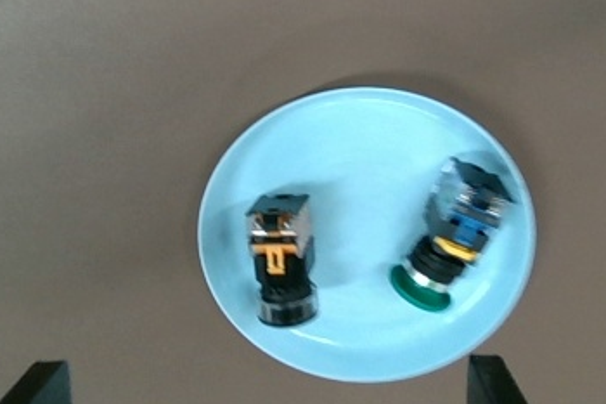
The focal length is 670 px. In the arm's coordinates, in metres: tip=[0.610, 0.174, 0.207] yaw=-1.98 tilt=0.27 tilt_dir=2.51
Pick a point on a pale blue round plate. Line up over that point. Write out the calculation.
Pale blue round plate: pixel (362, 148)
Going straight down, the gripper lands at: (319, 98)
Gap right in the image ≈ 0.024 m
Gap up in the image ≈ -0.030 m
Image right, in the arm's axes = (cos(yaw), sin(yaw)) = (cos(-1.98), sin(-1.98)) = (-0.398, -0.917)
Image up, in the arm's axes = (-sin(yaw), cos(yaw)) = (0.917, -0.398)
Move = gap right * image right + gap up * image up = 0.024 * (-0.398, -0.917) + (-0.030) * (0.917, -0.398) = (-0.037, -0.010) m
New position = tip + move = (0.610, 0.174) + (-0.037, -0.010) = (0.573, 0.164) m
Distance to move = sqrt((-0.037)^2 + (-0.010)^2) = 0.038 m
Lined up to begin with (within 0.02 m)? 0.038 >= 0.02, so no
